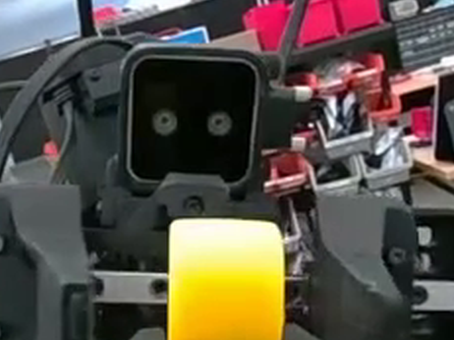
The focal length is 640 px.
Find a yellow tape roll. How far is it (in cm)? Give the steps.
Location: (227, 305)
Edge pixels: (168, 334), (280, 337)
Apparent size = √((280 − 168)² + (337 − 334)²) = 112 px
Real size ≈ 1.7 cm
Distance from the camera = focal length × real size ÷ apparent size = 640 × 1.7 ÷ 112 = 9.7 cm
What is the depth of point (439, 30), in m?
4.33
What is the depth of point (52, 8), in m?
4.97
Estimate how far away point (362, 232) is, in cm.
17.5
